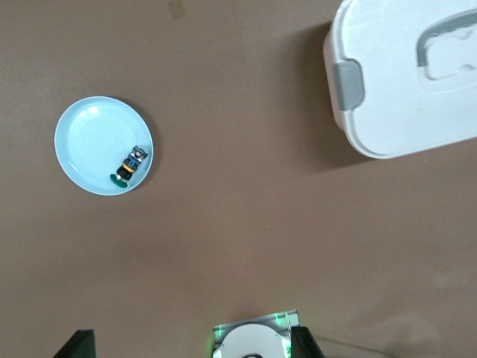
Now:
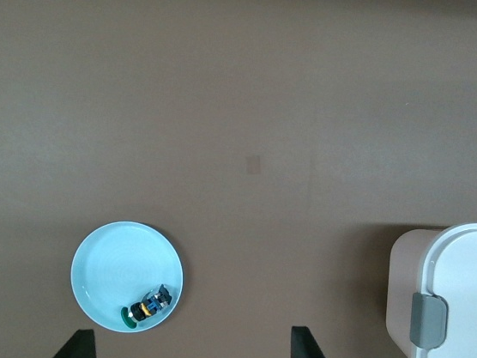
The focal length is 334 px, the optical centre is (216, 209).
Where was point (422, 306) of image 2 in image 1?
[339, 72]
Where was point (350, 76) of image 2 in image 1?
out of view
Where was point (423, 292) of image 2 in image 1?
[338, 61]
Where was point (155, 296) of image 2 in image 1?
[132, 154]
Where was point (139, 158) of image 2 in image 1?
[74, 36]
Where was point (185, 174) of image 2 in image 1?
[120, 38]
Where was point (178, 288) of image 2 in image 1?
[150, 145]
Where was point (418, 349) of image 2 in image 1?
[345, 114]
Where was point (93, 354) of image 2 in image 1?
on the gripper
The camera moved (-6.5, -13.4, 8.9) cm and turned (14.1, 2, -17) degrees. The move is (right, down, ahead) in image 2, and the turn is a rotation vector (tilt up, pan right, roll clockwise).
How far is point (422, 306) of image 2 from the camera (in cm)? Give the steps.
Same point in image 1: (339, 72)
Lens distortion: small
With the camera's turn undone = (339, 72) rotated by (-14.1, -2, 17) degrees = (341, 197)
Parallax in y = 197 - 306 = -109 px
Pixels from centre = 197 - 209 = -12 px
Depth = (focal length · move down - pixels from centre · move ahead) / parallax = (334 · (-13.4) - (-12) · 8.9) / (-109) = (-4475.6 - (-106.8)) / (-109) = -4368.8 / (-109) = 40.1 cm
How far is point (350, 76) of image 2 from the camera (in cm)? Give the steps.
Same point in image 1: out of view, so can't triangulate
Depth ≈ 52.8 cm
